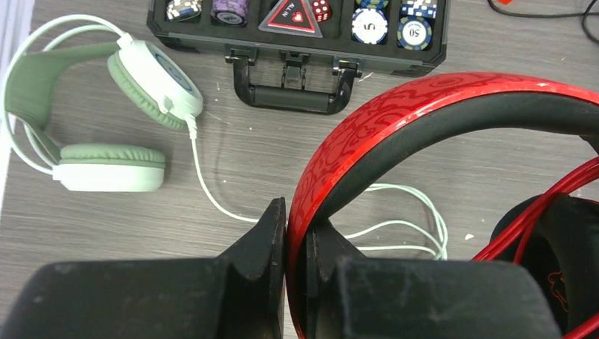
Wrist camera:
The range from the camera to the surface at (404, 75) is 39.4 cm.
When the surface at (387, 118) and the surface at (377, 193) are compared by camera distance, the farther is the surface at (377, 193).
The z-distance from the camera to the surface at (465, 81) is 9.5 cm.
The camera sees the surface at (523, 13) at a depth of 41.3 cm.
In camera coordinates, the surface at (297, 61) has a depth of 35.4 cm.
